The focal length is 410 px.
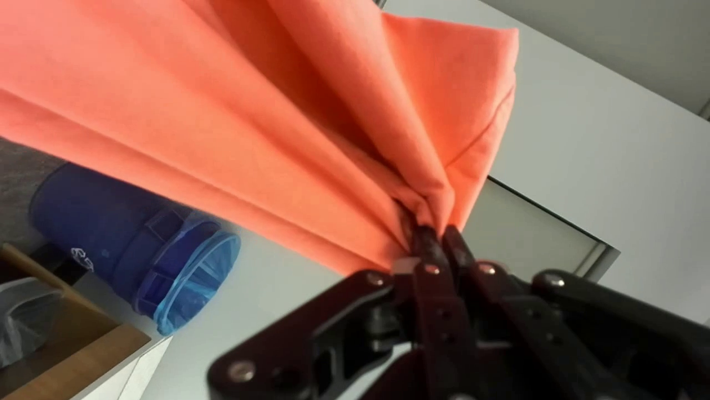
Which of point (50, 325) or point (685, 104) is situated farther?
point (50, 325)

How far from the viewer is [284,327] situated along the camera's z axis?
0.099 metres

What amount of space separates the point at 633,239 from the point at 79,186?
8.398 feet

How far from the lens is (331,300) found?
4.32 inches

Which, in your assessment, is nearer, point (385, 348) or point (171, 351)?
point (385, 348)

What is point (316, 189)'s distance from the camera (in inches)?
6.09

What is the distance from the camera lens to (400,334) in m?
0.125

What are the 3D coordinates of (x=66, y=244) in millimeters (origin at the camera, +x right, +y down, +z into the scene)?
(-1440, 216, 2026)

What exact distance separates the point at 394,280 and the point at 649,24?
210.5cm

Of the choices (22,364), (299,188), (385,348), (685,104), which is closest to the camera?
(385,348)

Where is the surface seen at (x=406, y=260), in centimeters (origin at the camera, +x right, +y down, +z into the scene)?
(1.8, 2.1, 14.5)

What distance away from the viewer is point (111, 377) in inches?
62.45

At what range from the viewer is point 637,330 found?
100mm

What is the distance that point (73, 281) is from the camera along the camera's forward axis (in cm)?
241.7

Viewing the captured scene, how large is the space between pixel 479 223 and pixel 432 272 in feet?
6.317

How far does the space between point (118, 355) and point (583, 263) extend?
2.051 metres

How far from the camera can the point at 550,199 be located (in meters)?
1.832

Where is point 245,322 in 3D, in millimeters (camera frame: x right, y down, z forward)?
(-568, 620, 2084)

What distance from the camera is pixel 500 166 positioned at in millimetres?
1881

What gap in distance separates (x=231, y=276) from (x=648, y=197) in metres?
1.964

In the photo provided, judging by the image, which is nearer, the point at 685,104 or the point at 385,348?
the point at 385,348

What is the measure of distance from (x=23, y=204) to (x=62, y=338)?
0.670 m

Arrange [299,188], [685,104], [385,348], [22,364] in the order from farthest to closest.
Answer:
[22,364] > [685,104] > [299,188] > [385,348]
